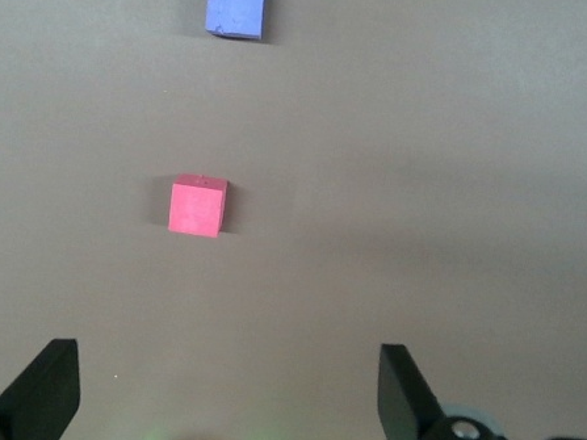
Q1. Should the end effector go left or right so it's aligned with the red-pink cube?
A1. left

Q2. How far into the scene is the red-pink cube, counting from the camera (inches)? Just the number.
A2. 24

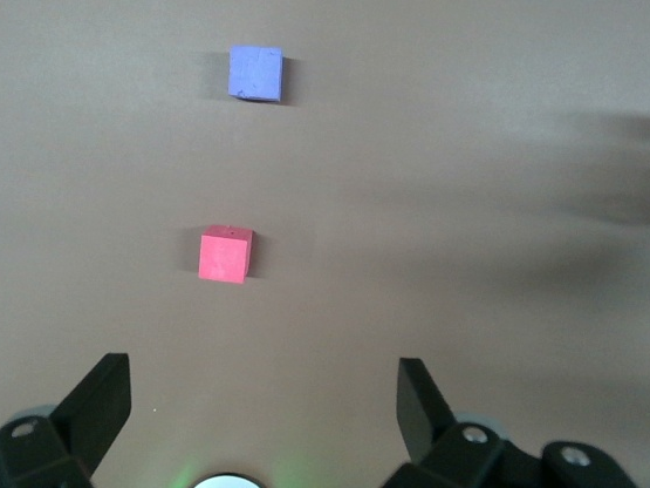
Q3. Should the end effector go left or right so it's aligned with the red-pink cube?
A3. left

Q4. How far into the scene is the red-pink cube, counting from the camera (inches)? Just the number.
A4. 23

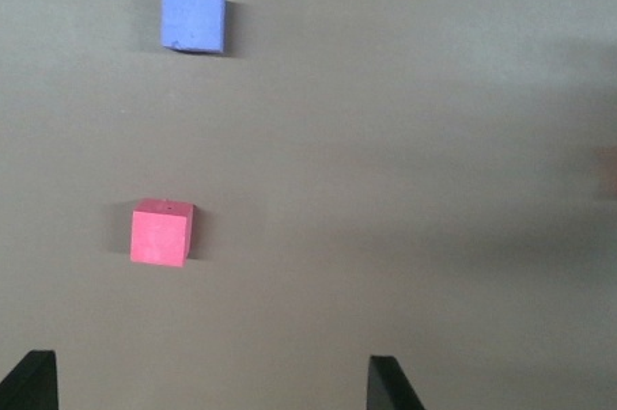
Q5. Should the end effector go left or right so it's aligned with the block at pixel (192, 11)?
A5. left

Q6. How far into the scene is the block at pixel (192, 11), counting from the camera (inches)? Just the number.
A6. 21

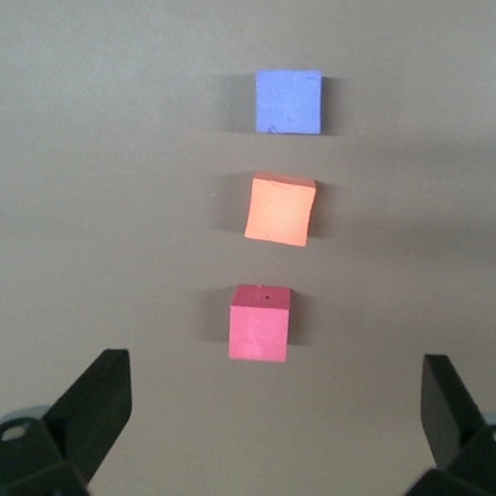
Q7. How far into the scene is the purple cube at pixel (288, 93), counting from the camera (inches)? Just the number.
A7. 18

